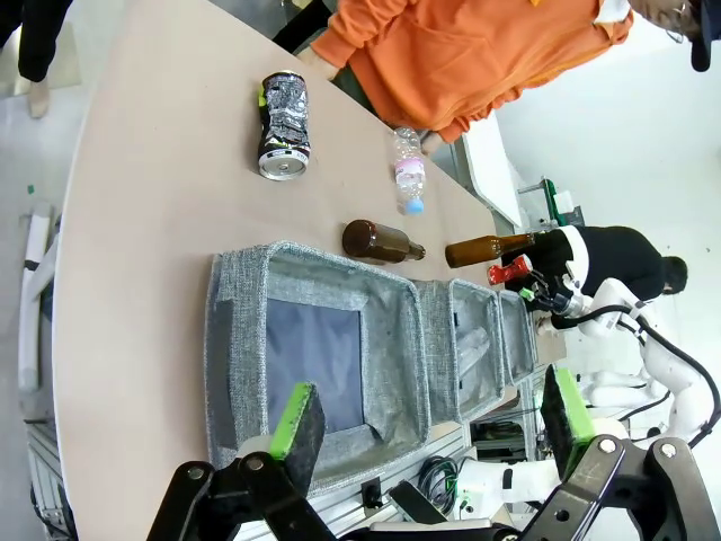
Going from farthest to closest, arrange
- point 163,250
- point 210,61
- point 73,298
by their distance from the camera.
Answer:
point 210,61 > point 163,250 > point 73,298

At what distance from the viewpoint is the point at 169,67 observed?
0.37 m

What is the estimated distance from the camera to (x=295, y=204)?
502mm

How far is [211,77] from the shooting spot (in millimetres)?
415

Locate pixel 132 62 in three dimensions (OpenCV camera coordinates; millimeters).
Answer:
(-230, -216, 327)

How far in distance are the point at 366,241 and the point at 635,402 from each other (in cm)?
193.3

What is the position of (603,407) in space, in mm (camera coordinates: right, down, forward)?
(1263, 679, 1786)

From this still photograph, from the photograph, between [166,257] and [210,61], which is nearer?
[166,257]

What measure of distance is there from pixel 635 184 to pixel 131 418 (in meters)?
3.87

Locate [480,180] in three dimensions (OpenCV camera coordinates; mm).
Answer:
(390, -311, 1264)

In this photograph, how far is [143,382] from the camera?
0.30 meters

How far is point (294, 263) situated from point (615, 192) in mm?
3604

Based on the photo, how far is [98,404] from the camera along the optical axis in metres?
0.26

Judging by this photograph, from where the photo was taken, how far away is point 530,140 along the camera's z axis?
3053mm

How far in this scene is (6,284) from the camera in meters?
0.81

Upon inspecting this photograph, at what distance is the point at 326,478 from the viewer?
37.0 cm

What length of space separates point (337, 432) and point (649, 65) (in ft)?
9.68

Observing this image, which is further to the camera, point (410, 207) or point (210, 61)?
point (410, 207)

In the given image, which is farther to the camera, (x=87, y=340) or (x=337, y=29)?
(x=337, y=29)

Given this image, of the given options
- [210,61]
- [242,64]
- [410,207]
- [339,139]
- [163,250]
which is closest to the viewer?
[163,250]

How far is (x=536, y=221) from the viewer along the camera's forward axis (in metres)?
2.23

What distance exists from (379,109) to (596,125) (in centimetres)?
274.2

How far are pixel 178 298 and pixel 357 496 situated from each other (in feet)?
1.81
